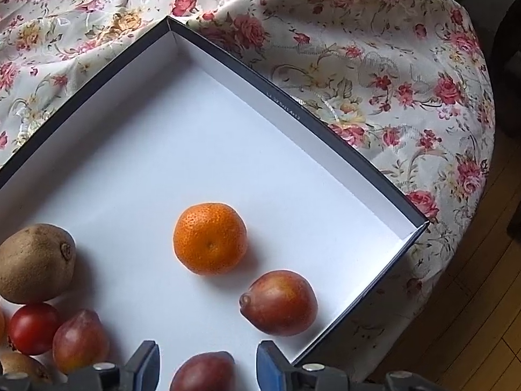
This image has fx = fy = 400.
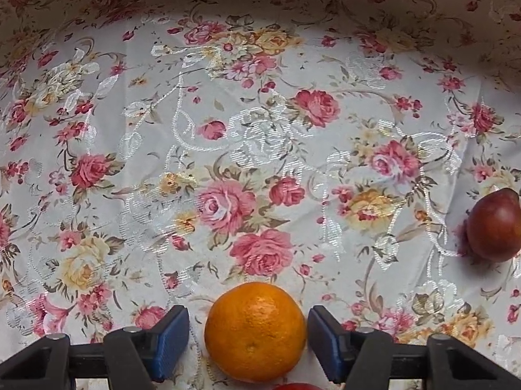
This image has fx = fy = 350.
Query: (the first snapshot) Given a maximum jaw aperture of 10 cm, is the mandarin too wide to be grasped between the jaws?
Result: no
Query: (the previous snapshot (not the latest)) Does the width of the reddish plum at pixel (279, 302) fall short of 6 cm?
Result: yes
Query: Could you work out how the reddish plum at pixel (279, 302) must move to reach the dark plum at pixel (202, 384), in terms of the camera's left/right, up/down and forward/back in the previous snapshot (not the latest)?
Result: left 4 cm, then down 4 cm, then back 1 cm
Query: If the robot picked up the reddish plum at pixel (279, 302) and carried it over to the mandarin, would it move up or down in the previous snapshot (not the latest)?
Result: up
